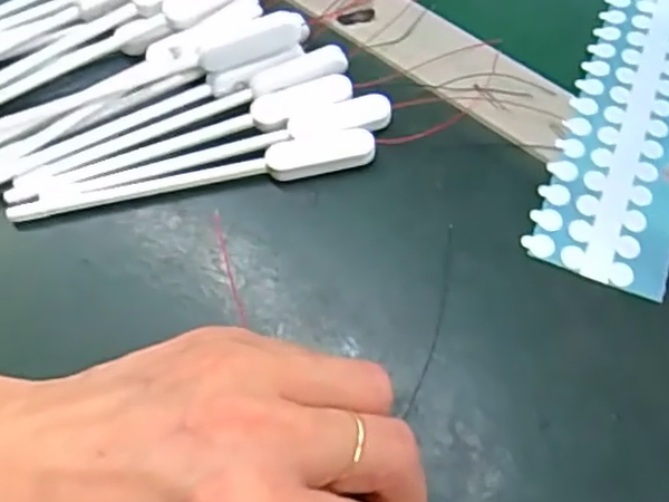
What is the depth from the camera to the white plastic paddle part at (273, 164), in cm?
30.3
